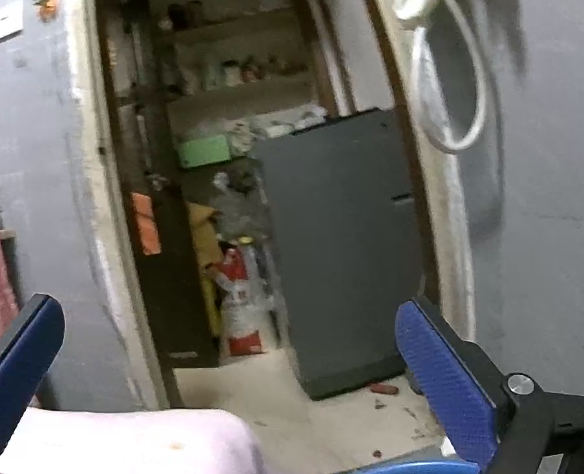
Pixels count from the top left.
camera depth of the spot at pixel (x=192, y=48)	76.4 inches
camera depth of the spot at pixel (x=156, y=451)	12.5 inches
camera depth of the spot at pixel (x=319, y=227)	45.7 inches
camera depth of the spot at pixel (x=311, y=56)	75.9 inches
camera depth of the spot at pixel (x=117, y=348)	30.8 inches
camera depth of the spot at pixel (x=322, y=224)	45.7 inches
